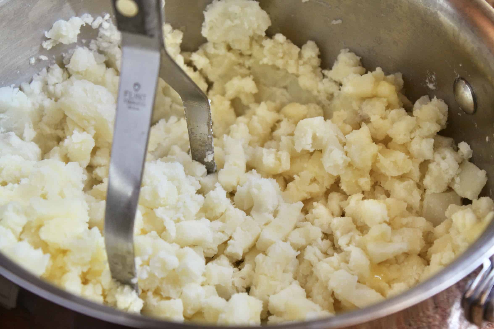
> how long the metal rivet on pot in real life
0.017 m
